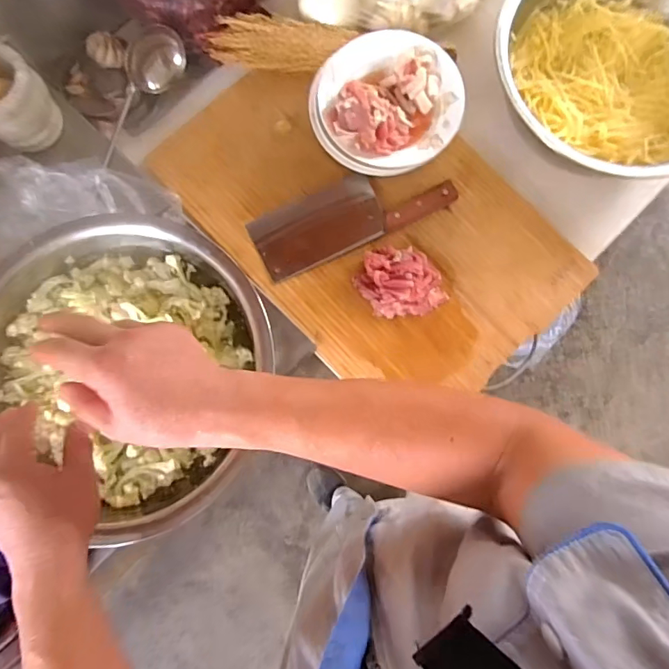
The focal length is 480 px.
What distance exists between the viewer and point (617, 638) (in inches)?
7.43

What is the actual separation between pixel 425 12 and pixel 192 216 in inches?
18.43

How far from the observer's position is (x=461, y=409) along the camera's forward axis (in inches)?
13.70

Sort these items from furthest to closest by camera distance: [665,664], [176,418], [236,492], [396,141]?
[236,492] → [396,141] → [176,418] → [665,664]

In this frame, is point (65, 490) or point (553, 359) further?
point (553, 359)

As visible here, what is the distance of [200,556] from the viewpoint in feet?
4.503

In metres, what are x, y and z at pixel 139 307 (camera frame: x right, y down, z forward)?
(-0.237, -0.033, 0.584)

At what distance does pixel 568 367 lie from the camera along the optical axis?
4.938 feet

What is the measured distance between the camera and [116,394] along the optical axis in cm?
33.5

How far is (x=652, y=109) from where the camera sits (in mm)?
729

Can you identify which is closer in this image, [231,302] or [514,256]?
[231,302]

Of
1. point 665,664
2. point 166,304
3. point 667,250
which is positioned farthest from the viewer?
point 667,250

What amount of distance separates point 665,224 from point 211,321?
5.469ft

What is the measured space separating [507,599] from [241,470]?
1.224 m

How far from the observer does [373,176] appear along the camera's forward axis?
27.92 inches

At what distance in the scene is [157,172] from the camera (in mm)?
703

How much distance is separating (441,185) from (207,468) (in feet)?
1.634

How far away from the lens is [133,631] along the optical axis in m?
1.324

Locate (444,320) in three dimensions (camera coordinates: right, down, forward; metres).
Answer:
(0.157, -0.020, 0.687)

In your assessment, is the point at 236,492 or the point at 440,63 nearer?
the point at 440,63

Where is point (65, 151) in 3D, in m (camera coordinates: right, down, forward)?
(-0.399, -0.271, 0.713)

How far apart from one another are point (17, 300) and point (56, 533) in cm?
32.0

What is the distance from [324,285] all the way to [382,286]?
0.273 feet
